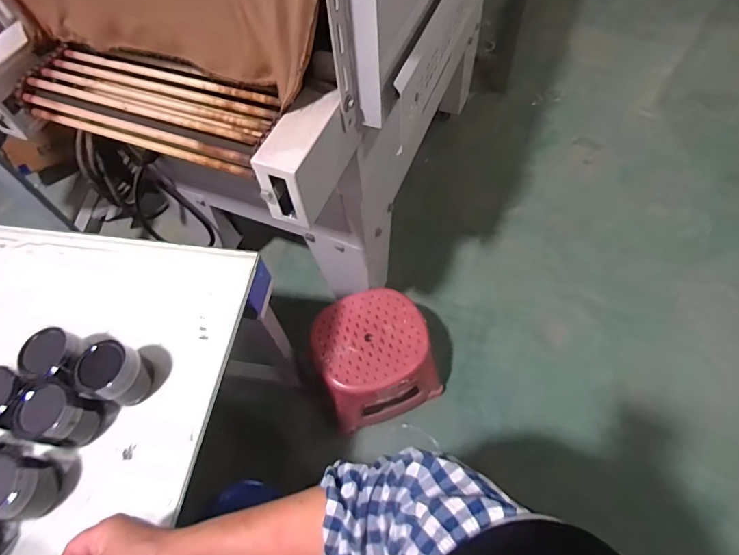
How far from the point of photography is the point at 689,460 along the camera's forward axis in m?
1.07

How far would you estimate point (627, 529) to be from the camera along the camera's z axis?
0.83 meters

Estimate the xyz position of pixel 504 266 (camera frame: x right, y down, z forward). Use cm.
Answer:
(38.0, -3.3, 126.5)

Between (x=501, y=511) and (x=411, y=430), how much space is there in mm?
865

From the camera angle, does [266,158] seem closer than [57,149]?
Yes

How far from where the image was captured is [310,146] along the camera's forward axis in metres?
0.51

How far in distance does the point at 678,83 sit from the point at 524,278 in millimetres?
988

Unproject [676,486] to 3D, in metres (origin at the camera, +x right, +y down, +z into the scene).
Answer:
(0.705, 0.480, 1.062)

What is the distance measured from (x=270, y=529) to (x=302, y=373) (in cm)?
83.9

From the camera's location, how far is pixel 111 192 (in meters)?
0.98

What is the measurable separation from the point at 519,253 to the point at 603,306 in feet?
0.83

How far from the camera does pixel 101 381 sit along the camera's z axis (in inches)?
20.37

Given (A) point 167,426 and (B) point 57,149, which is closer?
(A) point 167,426

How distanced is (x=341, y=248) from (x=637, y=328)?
0.79 m

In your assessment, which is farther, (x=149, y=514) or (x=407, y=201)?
(x=407, y=201)

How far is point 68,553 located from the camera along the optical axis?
388mm

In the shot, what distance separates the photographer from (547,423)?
1.07 meters

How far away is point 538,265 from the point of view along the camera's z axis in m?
1.26

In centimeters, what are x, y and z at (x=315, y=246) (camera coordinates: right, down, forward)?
(-12.2, -6.9, 97.8)

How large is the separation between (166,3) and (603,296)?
3.782 feet

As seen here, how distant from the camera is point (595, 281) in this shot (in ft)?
3.96

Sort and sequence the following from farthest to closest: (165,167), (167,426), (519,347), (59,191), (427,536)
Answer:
(59,191) → (519,347) → (165,167) → (167,426) → (427,536)

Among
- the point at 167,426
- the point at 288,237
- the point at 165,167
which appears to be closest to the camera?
the point at 167,426
